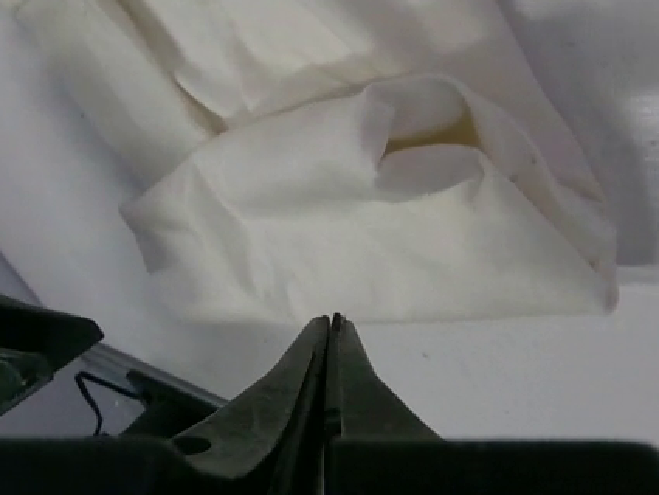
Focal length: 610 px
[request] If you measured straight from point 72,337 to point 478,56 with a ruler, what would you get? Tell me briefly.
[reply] Point 72,337 and point 478,56 are 26.0 cm apart.
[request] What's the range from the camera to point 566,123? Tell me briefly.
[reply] The camera is separated from point 566,123 by 16.5 cm.
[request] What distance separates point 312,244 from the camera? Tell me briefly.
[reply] Point 312,244 sits 24.2 cm from the camera.
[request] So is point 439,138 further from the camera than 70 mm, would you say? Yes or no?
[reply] Yes.
